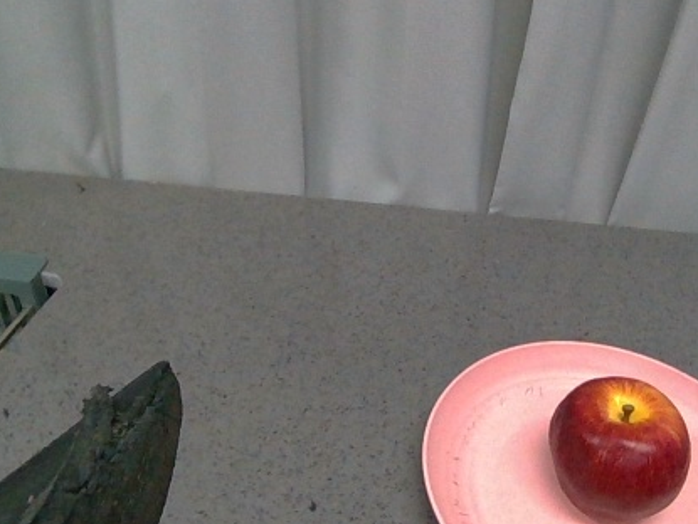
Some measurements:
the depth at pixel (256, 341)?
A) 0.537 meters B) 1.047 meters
A
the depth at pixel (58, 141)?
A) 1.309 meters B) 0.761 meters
B
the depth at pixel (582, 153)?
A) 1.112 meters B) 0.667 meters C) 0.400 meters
B
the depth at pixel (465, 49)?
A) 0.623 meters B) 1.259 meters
A
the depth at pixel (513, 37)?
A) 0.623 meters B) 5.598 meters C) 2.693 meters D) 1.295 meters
A
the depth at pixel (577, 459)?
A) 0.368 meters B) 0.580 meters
A
